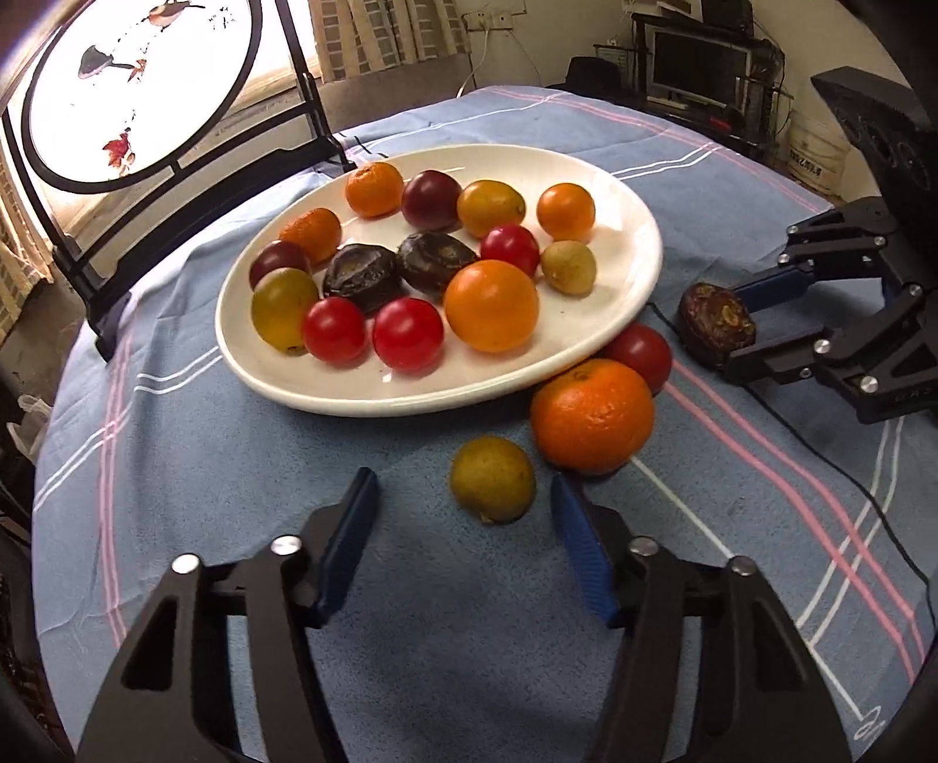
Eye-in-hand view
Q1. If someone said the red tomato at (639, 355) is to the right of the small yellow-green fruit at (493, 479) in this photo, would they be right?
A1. yes

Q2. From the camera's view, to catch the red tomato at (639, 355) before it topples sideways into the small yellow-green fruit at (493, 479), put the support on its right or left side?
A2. left

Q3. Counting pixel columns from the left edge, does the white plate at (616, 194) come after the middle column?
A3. yes

